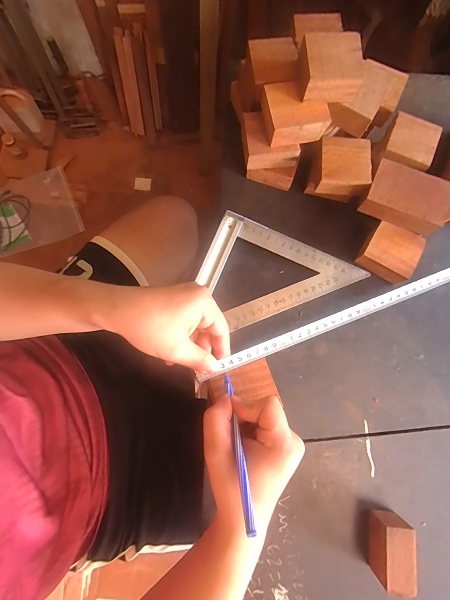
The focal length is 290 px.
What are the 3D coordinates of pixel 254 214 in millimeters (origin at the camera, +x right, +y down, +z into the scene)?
(37, -108, 369)

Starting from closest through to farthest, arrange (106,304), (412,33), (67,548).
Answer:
(106,304)
(67,548)
(412,33)

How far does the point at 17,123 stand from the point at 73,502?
1468 millimetres

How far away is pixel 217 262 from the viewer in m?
0.351

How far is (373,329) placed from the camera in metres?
0.354

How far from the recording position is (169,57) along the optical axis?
1124mm

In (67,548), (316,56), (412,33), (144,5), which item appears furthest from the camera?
(144,5)

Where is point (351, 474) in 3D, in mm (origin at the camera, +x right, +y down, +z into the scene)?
(139, 191, 322)

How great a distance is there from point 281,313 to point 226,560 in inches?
9.28

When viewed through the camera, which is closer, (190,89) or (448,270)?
(448,270)

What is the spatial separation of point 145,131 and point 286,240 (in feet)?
4.177

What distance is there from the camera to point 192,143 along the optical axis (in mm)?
1253

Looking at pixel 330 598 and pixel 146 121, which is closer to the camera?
pixel 330 598

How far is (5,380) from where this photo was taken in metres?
0.327

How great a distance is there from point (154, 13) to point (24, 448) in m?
1.352

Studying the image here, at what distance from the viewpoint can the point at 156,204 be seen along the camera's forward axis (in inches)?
24.66

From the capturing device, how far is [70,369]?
405 millimetres

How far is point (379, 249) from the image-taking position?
0.343 meters

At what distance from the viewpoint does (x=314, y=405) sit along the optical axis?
33.6 centimetres

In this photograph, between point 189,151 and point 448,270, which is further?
point 189,151

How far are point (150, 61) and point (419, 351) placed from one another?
1.344 m

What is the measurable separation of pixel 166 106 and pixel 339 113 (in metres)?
1.194

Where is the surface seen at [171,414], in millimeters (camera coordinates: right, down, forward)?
(-87, 185, 477)
